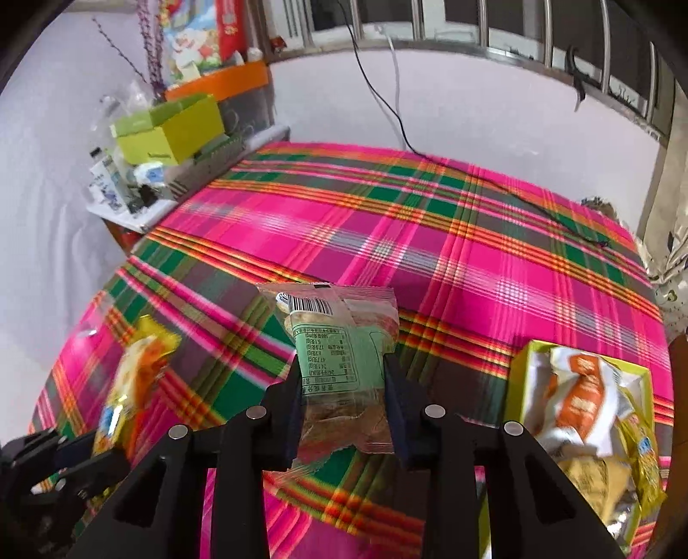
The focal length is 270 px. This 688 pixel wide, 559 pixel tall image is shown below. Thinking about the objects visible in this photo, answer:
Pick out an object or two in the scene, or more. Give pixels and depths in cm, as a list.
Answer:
- lime-green box (171, 128): 33.9 cm
- green-label nut packet (339, 357): 10.7 cm

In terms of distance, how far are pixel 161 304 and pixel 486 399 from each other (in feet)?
1.050

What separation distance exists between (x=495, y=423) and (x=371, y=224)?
0.228 metres

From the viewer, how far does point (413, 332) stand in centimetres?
19.6

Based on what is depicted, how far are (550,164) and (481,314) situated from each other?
49.3 cm

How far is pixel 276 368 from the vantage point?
0.620 feet

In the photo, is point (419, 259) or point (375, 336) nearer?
point (375, 336)

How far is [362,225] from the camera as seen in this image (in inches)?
11.16

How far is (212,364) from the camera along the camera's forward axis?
0.194m

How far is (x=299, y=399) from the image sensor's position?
0.091m

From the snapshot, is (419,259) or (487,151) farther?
(487,151)

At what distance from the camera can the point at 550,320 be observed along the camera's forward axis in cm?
18.4

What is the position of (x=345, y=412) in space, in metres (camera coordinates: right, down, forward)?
(0.001, 0.048, 0.099)

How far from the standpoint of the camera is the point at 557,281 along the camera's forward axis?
210 mm

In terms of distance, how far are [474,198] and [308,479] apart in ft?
1.170

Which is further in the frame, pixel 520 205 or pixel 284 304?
pixel 520 205

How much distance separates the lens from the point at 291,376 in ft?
0.319

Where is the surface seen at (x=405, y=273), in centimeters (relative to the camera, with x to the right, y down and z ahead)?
(5.6, -1.8, 23.4)
